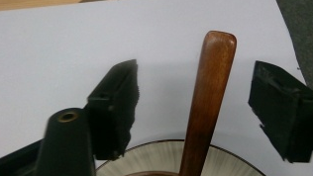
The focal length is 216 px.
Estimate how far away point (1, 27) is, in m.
0.294
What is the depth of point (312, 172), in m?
0.171
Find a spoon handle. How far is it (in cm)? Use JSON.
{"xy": [208, 105], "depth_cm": 8.7}
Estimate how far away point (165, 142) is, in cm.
16.4
